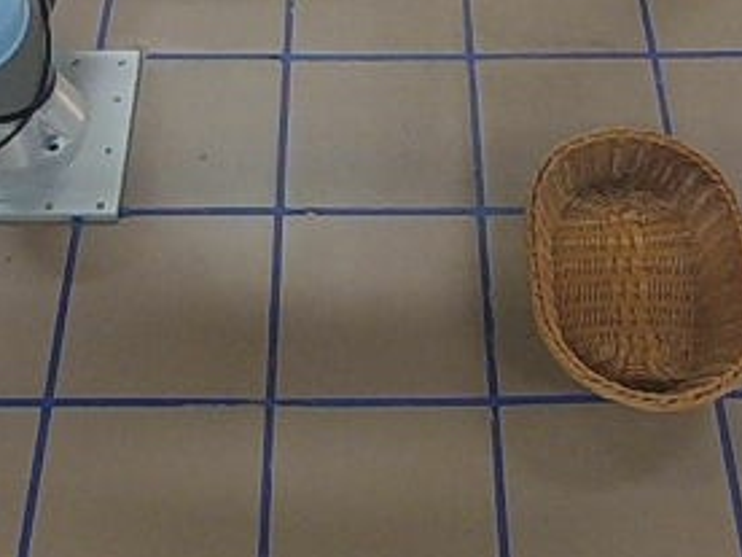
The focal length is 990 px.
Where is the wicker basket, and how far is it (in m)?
(660, 310), 1.096 m
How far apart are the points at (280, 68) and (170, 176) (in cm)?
21.1
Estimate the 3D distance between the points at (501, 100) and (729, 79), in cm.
29.7
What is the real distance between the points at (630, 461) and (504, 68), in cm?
53.7
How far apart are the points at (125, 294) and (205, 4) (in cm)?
44.7
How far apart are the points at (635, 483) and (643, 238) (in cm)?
28.5
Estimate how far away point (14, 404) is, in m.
1.061
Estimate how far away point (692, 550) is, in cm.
98.1
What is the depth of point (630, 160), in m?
1.167
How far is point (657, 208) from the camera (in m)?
1.161
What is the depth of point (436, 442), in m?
1.042
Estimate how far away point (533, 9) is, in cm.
134.2
